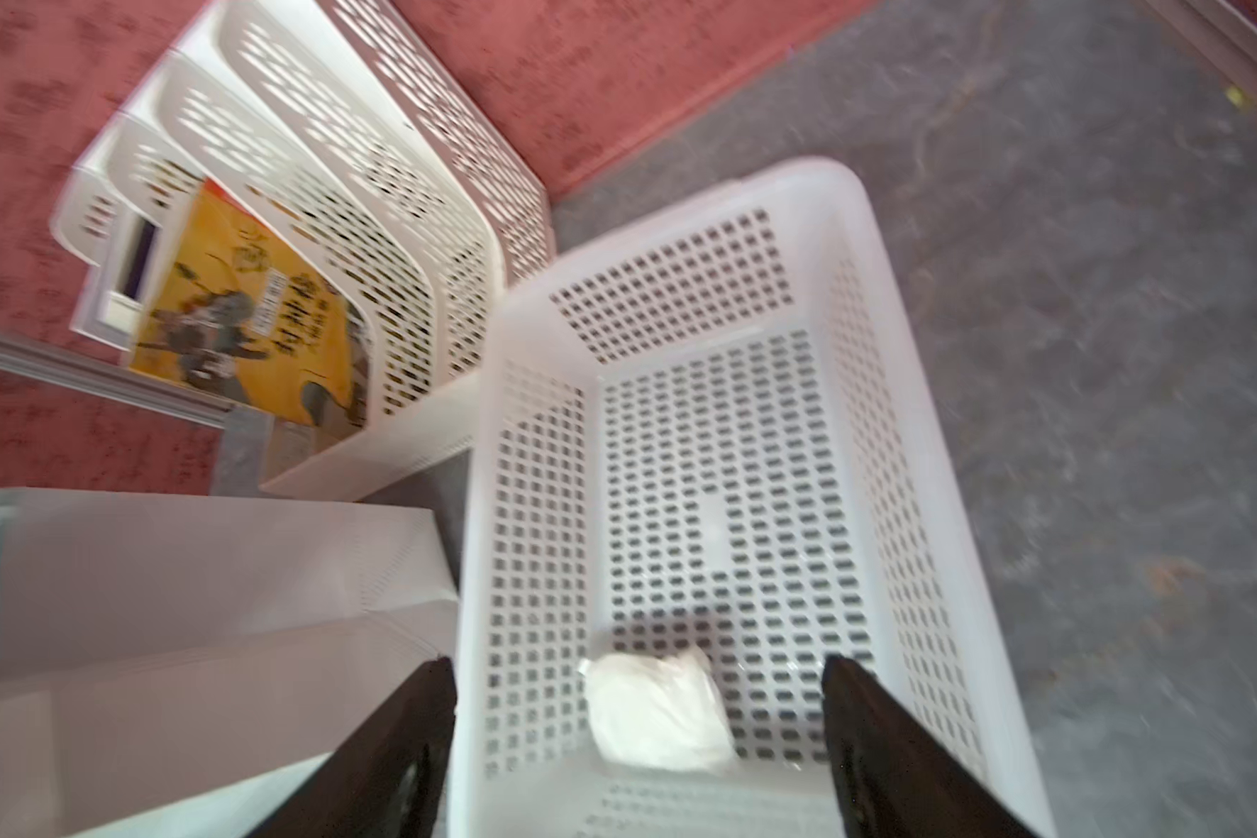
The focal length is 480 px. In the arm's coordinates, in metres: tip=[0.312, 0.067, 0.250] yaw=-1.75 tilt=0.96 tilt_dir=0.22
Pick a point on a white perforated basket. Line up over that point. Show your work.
White perforated basket: pixel (712, 486)
Spot straight below the gripper: (822, 650)
Error right in the picture ≈ -0.062 m
Error up in the picture ≈ 0.100 m
Picture right, in the arm's axes = (cos(yaw), sin(yaw)) = (cos(-1.75), sin(-1.75)) = (-0.178, -0.984)
Picture up, in the arm's axes = (-sin(yaw), cos(yaw)) = (0.984, -0.178)
Move = error right * picture right + error up * picture up = -0.062 * (-0.178, -0.984) + 0.100 * (0.984, -0.178) = (0.109, 0.043) m
New position = tip + move = (0.312, 0.067) + (0.109, 0.043) = (0.421, 0.110) m
Distance to move = sqrt(0.109^2 + 0.043^2) = 0.117 m
Already lined up (within 0.02 m)? 0.117 >= 0.02, so no
